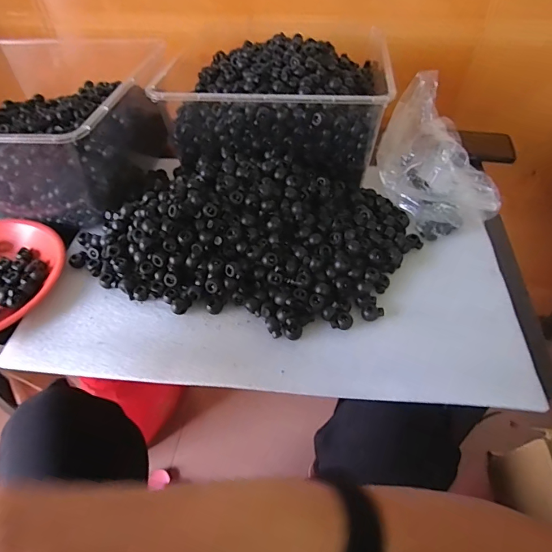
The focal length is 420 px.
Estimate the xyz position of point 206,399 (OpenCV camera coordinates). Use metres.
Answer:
(-0.190, 0.338, 1.141)

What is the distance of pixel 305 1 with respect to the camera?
0.807 m

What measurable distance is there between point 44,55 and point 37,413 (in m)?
0.585

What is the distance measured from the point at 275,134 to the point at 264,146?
2.2cm

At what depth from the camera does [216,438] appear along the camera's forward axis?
111.4 cm

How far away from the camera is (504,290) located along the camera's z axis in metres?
0.462

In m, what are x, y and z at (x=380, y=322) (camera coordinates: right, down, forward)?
(0.108, 0.048, 0.431)

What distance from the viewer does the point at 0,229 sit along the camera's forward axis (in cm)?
53.8

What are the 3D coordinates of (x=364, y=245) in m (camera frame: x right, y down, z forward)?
(0.098, -0.034, 0.462)

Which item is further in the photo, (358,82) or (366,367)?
(358,82)

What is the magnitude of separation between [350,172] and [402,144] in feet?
0.290

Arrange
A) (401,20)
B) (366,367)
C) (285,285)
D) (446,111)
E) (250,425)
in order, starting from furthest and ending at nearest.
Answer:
(250,425) > (446,111) > (401,20) > (285,285) > (366,367)

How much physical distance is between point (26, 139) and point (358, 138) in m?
0.369

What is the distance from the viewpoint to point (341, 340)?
1.369ft

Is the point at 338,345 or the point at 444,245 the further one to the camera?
the point at 444,245

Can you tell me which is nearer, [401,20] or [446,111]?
[401,20]

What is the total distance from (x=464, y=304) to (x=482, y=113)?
0.651 meters

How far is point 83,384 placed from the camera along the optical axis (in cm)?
87.6

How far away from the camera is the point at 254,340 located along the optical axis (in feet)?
1.383

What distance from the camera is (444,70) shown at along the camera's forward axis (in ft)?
2.844

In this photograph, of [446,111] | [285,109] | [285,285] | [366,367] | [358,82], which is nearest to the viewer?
[366,367]

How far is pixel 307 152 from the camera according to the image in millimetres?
543

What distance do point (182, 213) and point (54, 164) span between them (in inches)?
6.93
